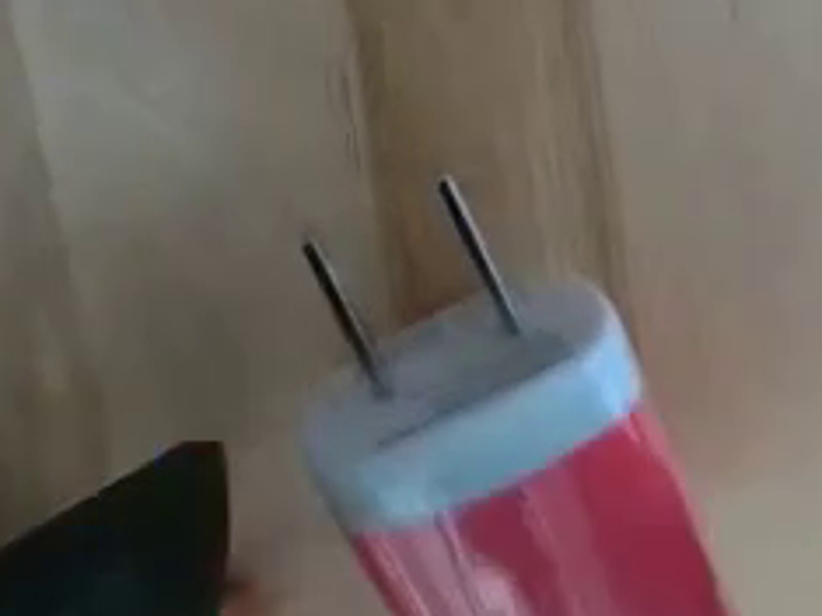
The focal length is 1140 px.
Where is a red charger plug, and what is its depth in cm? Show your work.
Location: (487, 456)
Edge pixels: (354, 543), (649, 407)
Apparent size = sqrt((649 - 354)**2 + (543 - 407)**2) = 325 px
Actual size ~ 2.7 cm
Depth = focal length * actual size / apparent size = 1140 * 2.7 / 325 = 9.5 cm
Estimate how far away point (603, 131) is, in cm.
11.7
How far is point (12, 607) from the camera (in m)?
0.071
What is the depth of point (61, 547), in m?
0.081
